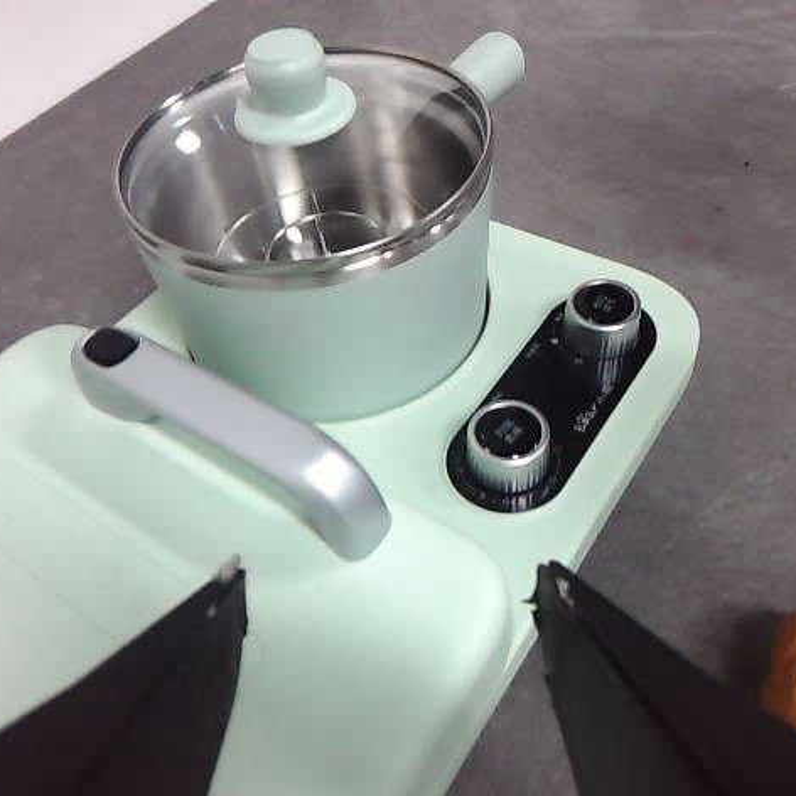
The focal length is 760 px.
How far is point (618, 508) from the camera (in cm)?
36.6
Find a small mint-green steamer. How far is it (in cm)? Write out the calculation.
Pixel: (366, 282)
Edges: (126, 221), (487, 227)
Apparent span = sqrt((487 - 126)**2 + (227 - 221)**2) = 361 px
Physical span ~ 14.6 cm
Distance from the camera = focal length * physical span / apparent span = 760 * 14.6 / 361 = 30.7 cm
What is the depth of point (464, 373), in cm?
35.5
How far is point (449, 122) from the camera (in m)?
0.360
